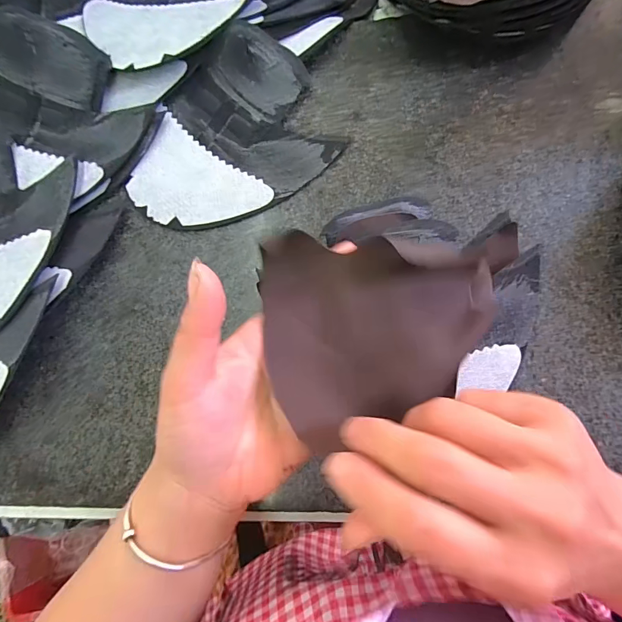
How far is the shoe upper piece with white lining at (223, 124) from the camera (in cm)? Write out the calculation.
Endpoints: (136, 208), (301, 60)
Actual size ≈ 18.0 cm
Apparent size = √((301 - 136)² + (208 - 60)²) = 222 px
Focal length ≈ 390 px
Depth = focal length × actual size / apparent size = 390 × 18.0 / 222 = 31.6 cm
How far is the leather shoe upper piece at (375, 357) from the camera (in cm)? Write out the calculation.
Endpoints: (262, 310), (493, 310)
Actual size ≈ 13.6 cm
Apparent size = 493 - 262 = 231 px
Depth = focal length × actual size / apparent size = 390 × 13.6 / 231 = 23.0 cm
